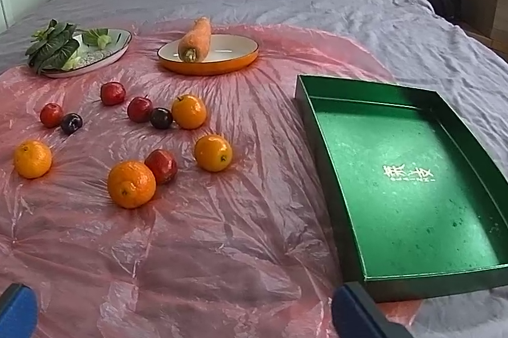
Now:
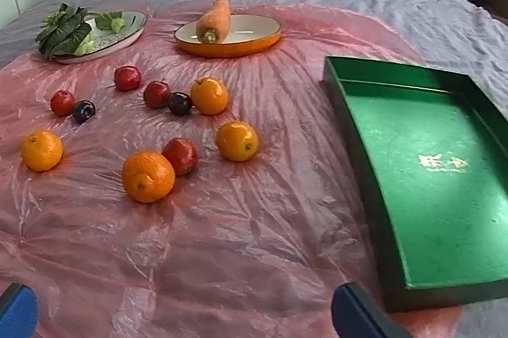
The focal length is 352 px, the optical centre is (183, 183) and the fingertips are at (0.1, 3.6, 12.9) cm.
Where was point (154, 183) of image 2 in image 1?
[137, 189]
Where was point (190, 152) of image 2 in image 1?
[170, 162]
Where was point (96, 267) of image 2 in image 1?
[84, 264]
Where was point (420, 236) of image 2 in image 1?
[380, 238]
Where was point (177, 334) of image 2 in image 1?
[157, 322]
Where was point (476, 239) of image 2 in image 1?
[437, 241]
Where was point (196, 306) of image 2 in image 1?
[175, 299]
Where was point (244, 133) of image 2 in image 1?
[220, 146]
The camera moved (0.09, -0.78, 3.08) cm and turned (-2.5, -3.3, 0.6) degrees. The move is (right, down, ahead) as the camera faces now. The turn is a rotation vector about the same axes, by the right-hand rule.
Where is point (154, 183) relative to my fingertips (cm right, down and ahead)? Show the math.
In image 1: (137, 189)
Lens distortion: small
Without the rotation = (137, 189) rotated by (2.5, 3.3, -0.6) degrees = (157, 174)
Parallax in y = 174 − 183 = -9 px, too small to triangulate
Estimated depth ≈ 28.5 cm
Right of the camera = (x − centre x) × depth / focal length = (154 − 183) × 28.5 / 352 = -2.3 cm
Down from the camera = (y − centre y) × depth / focal length = (183 − 183) × 28.5 / 352 = 0.0 cm
From the fingertips = (right, down, depth) − fingertips = (-2.3, 0.0, 28.5) − (0.1, 3.6, 12.9) = (-2.4, -3.6, 15.6) cm
Is that point where the fingertips would close? no
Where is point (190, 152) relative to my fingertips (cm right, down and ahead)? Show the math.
In image 1: (170, 162)
Lens distortion: small
Without the rotation = (170, 162) rotated by (2.5, 3.3, -0.6) degrees = (190, 147)
Parallax in y = 147 − 152 = -5 px, too small to triangulate
Estimated depth ≈ 30.8 cm
Right of the camera = (x − centre x) × depth / focal length = (190 − 183) × 30.8 / 352 = 0.6 cm
Down from the camera = (y − centre y) × depth / focal length = (152 − 183) × 30.8 / 352 = -2.7 cm
From the fingertips = (right, down, depth) − fingertips = (0.6, -2.7, 30.8) − (0.1, 3.6, 12.9) = (0.5, -6.3, 17.9) cm
Is that point where the fingertips would close? no
